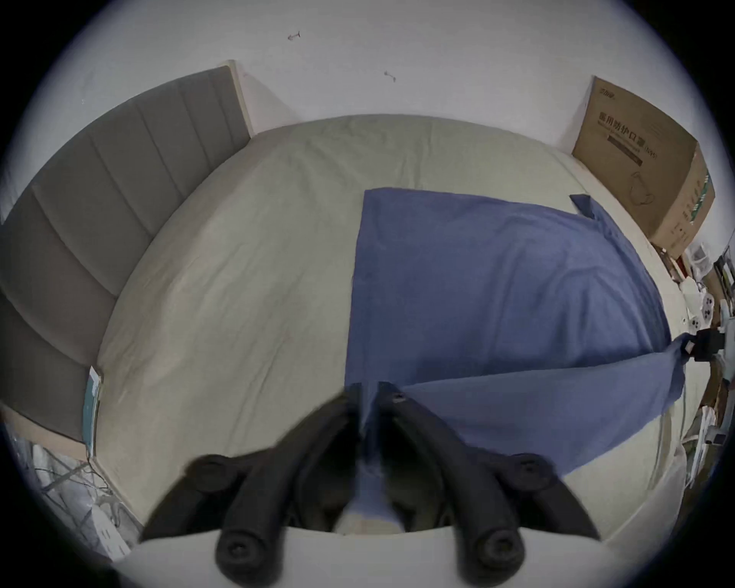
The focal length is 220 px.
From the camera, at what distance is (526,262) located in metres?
0.23

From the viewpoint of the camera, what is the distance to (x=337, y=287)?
220 mm

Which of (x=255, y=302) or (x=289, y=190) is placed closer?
(x=255, y=302)

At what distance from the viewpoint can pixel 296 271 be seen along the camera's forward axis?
235 mm

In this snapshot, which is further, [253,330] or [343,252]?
[343,252]

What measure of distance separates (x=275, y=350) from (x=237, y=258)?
150 millimetres

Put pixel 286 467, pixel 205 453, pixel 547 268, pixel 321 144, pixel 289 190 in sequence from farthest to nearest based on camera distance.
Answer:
pixel 321 144
pixel 289 190
pixel 547 268
pixel 205 453
pixel 286 467

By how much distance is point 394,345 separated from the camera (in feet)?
0.60

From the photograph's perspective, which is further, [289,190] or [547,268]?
[289,190]

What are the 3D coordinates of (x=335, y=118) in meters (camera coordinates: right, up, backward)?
(-0.123, 0.664, -0.640)

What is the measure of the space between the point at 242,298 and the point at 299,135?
601 mm

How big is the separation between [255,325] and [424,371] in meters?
0.17

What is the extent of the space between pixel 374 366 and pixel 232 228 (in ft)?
0.99

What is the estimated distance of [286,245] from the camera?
10.23 inches

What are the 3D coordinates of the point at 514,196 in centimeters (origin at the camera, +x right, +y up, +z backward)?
(26.2, 17.7, -30.7)

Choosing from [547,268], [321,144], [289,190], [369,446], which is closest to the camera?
[369,446]

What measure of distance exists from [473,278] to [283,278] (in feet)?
0.69

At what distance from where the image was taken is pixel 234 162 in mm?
487

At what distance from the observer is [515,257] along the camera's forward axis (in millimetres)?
232

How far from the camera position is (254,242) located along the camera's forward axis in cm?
26.9

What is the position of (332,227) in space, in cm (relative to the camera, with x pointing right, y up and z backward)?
(-4.6, 8.8, -27.2)

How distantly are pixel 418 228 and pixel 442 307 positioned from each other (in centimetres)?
11.5

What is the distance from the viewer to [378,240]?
0.25 metres
